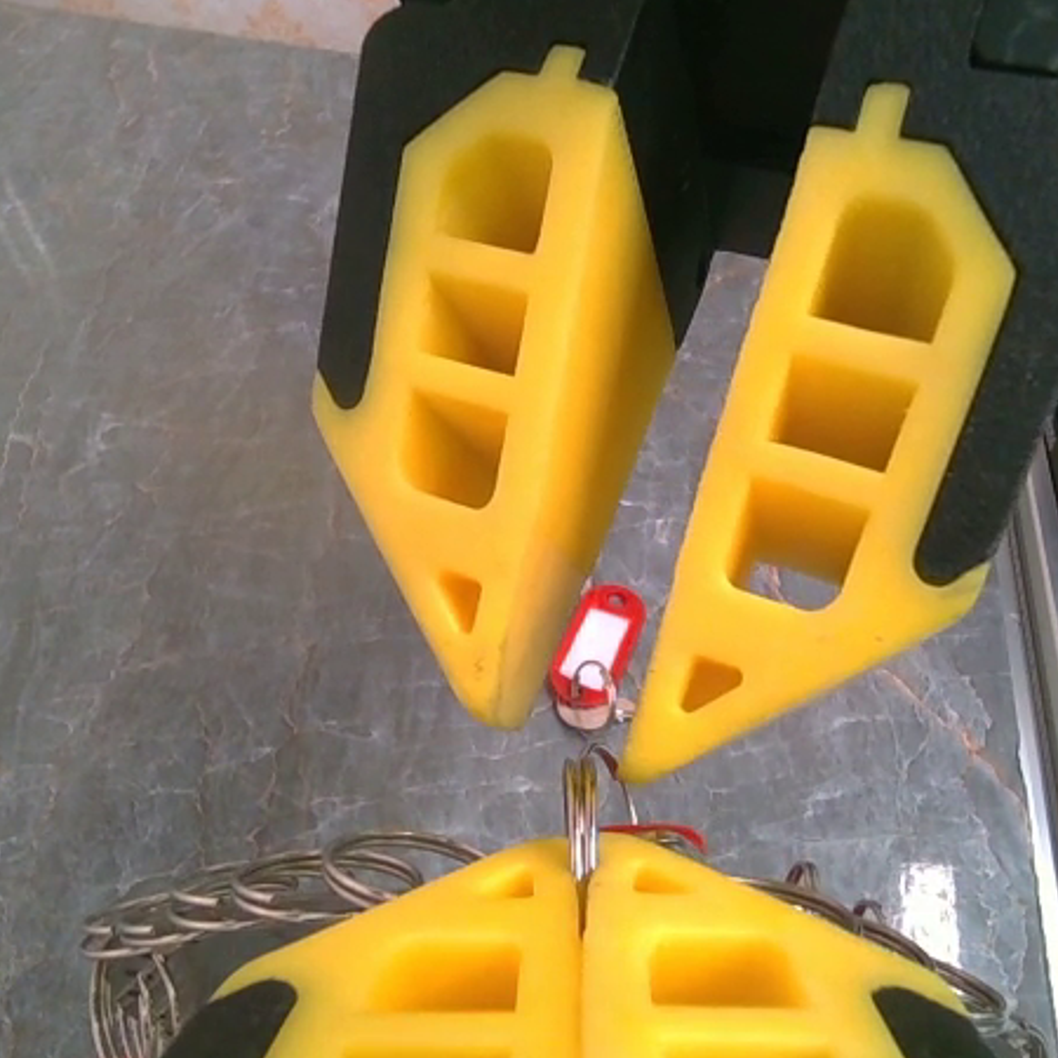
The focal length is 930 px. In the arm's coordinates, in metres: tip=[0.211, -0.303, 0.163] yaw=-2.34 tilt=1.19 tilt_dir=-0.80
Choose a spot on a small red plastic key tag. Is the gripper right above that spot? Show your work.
Small red plastic key tag: at (593, 645)
Going straight down, the gripper lands: below the picture
Error right in the picture ≈ 0.015 m
Error up in the picture ≈ 0.134 m
Picture right, in the arm's axes = (cos(yaw), sin(yaw)) = (cos(-2.34), sin(-2.34)) = (-0.696, -0.718)
Picture up, in the arm's axes = (-sin(yaw), cos(yaw)) = (0.718, -0.696)
Move = error right × picture right + error up × picture up = 0.015 × (-0.696, -0.718) + 0.134 × (0.718, -0.696) = (0.086, -0.104) m
New position = tip + move = (0.211, -0.303) + (0.086, -0.104) = (0.297, -0.407) m
Distance to move = √(0.086² + (-0.104)²) = 0.135 m
Lined up (within 0.02 m)? 0.135 ≥ 0.02, so no
